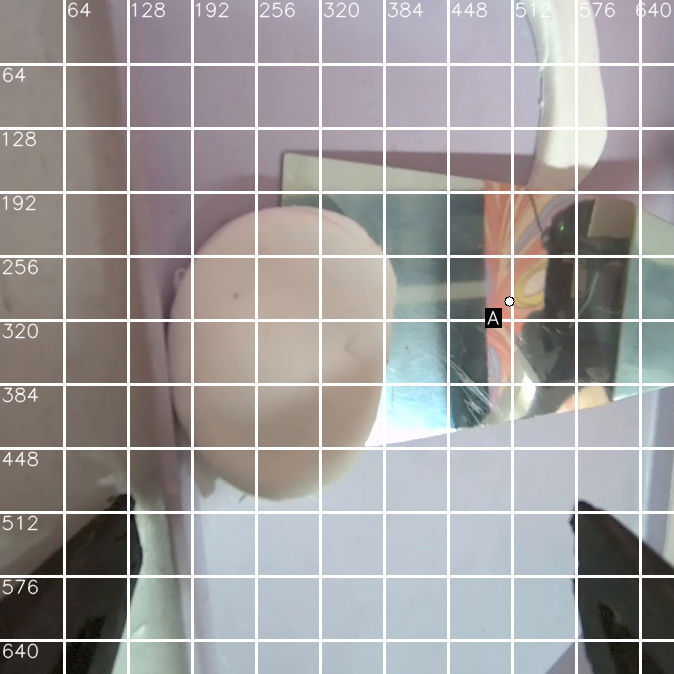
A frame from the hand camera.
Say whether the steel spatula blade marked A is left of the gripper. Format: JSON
{"value": false}
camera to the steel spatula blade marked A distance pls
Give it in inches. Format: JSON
{"value_in": 5.6}
